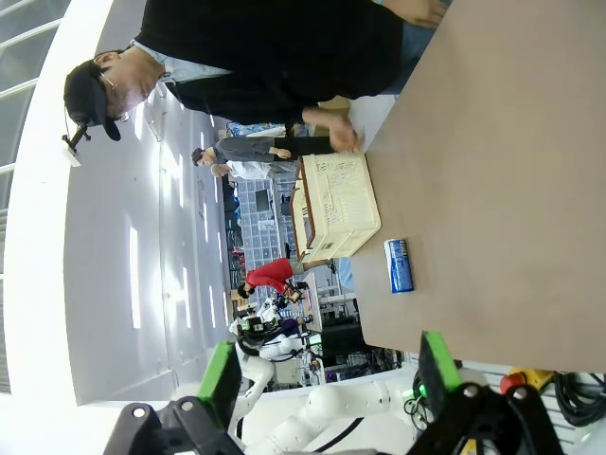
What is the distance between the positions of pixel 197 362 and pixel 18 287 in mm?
3505

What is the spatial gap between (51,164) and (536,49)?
267.3 centimetres

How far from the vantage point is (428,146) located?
62.5 cm

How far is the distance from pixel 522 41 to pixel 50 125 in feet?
9.262

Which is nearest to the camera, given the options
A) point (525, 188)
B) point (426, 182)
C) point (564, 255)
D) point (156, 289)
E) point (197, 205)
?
point (564, 255)

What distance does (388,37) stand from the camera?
73.4cm

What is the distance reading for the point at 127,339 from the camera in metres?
2.691

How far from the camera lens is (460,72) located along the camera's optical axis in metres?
0.471

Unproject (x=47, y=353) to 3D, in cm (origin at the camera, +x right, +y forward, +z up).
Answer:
(-166.1, 166.3, -75.2)

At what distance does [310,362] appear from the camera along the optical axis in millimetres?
3007

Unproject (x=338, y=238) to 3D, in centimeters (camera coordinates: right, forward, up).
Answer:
(9.3, 101.4, -0.9)

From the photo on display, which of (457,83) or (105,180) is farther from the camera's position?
(105,180)

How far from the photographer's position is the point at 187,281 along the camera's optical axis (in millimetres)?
5191

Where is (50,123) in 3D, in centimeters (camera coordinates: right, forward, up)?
(-193.9, 198.7, 84.4)

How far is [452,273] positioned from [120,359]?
278.9 cm

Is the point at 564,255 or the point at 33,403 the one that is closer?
the point at 564,255

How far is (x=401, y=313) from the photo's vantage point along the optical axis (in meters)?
0.859

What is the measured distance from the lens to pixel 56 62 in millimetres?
2079

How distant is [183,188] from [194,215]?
23.45 inches

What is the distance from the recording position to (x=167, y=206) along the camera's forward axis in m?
4.573

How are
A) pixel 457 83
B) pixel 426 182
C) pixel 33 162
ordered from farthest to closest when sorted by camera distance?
pixel 33 162 → pixel 426 182 → pixel 457 83

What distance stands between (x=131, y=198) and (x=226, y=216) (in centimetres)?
281.2

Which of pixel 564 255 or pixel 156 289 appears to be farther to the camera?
pixel 156 289
